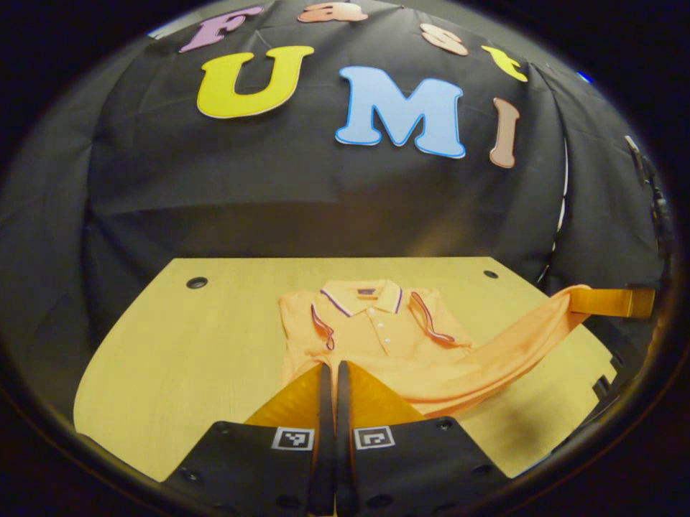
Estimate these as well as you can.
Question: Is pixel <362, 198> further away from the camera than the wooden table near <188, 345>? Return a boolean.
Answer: true

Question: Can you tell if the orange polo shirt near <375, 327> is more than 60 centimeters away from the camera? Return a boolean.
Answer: false

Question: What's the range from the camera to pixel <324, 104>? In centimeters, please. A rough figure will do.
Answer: Looks like 51 centimeters.

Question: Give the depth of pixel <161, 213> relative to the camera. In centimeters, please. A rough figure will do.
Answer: Depth: 54 centimeters.

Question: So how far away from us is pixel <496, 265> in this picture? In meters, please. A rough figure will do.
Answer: About 0.76 meters.

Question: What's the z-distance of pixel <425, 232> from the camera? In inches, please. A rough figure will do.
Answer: 29 inches, roughly.

